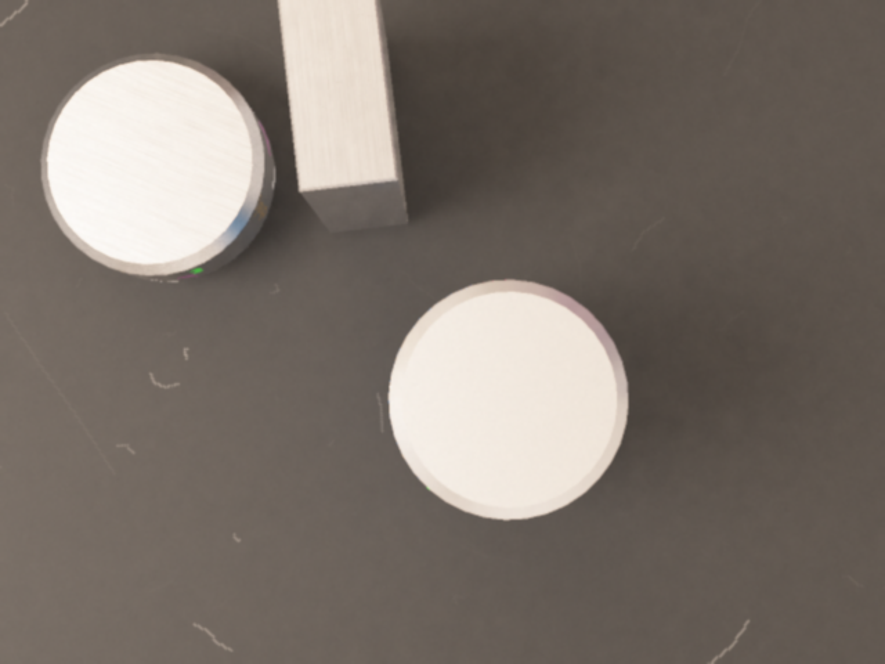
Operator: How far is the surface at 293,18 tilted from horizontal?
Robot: 0°.
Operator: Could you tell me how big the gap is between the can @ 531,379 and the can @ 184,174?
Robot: 0.08 m.
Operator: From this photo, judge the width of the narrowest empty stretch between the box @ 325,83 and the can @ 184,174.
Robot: 0.02 m.
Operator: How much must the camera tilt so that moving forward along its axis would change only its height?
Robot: 3°.
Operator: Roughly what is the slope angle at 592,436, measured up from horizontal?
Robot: 0°.
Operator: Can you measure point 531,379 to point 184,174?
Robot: 0.16 m.
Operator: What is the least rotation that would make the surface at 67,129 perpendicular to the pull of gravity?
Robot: 0°.
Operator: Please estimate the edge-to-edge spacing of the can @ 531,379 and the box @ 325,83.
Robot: 0.04 m.
